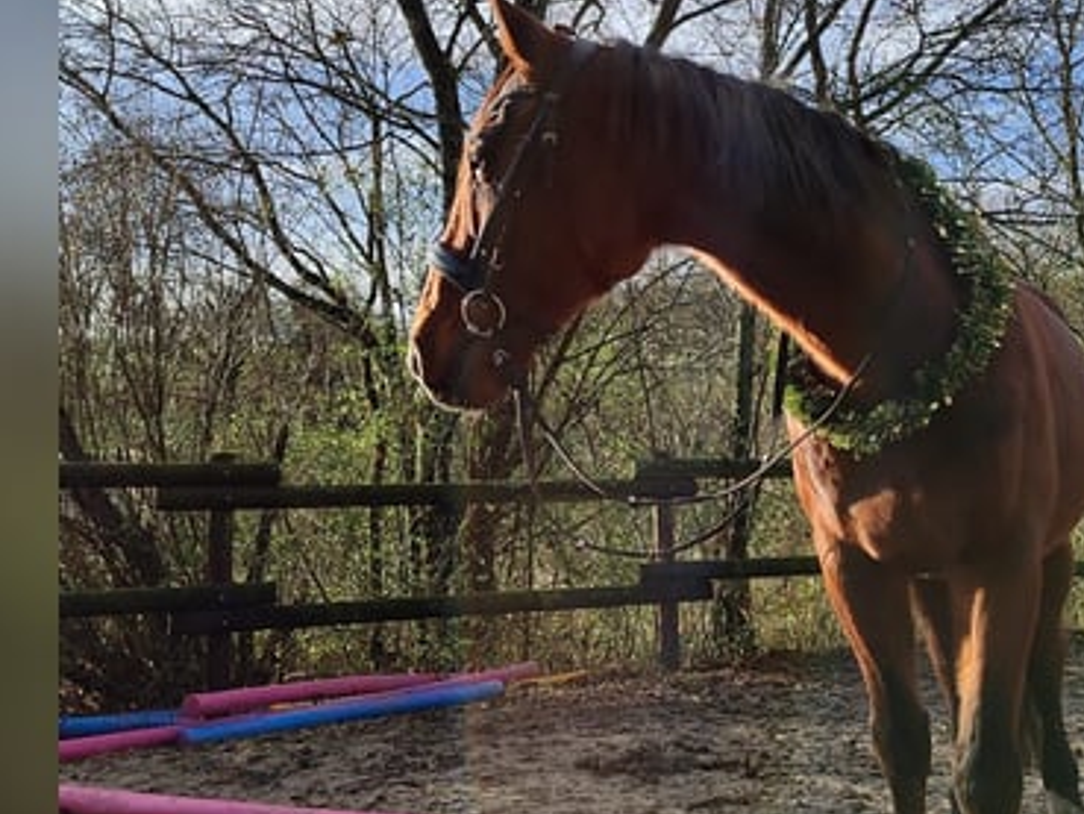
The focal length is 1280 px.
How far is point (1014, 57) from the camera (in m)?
2.808
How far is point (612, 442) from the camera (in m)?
3.874
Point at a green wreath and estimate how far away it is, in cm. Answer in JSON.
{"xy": [938, 371], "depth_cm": 224.1}
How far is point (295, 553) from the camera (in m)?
4.703
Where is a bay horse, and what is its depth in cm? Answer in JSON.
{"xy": [868, 427], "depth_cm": 224.9}
